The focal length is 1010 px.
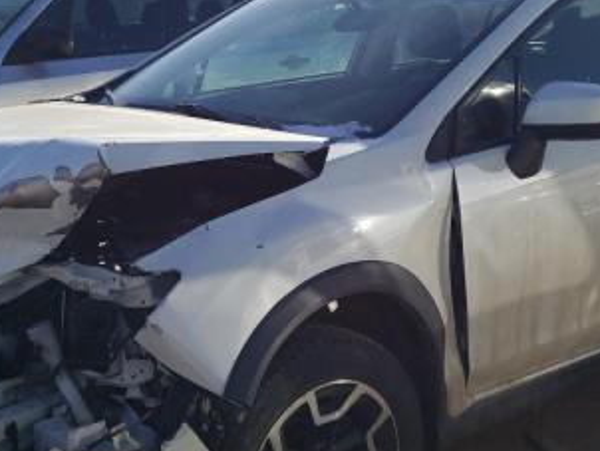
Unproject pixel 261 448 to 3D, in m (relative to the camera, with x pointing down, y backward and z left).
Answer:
(0.57, -2.57, 0.10)

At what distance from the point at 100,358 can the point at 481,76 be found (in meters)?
1.49

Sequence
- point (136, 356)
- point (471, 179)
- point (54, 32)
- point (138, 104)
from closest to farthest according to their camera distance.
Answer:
point (136, 356), point (471, 179), point (138, 104), point (54, 32)

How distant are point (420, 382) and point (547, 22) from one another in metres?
1.30

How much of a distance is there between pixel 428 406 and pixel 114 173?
1204 mm

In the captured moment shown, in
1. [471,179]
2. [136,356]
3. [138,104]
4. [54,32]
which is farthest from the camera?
[54,32]

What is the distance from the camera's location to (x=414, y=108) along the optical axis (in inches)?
122

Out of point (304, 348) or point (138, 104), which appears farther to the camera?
point (138, 104)

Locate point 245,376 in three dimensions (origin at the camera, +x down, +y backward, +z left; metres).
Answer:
(0.37, -2.45, 0.13)

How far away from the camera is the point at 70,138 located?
2.69m

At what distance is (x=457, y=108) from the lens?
312 cm

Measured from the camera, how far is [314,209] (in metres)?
2.73

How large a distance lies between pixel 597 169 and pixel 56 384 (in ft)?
6.38

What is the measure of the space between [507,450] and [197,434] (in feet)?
6.24

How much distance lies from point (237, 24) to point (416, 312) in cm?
174

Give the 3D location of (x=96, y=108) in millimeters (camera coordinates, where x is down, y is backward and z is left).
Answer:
(-411, -3554, 715)

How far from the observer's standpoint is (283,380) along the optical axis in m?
2.60

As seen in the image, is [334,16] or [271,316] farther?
[334,16]

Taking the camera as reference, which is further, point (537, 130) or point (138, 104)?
point (138, 104)

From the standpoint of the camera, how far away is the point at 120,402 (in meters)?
2.46

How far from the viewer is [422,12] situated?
360cm

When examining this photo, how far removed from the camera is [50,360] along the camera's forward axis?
2.51m

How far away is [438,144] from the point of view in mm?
3061
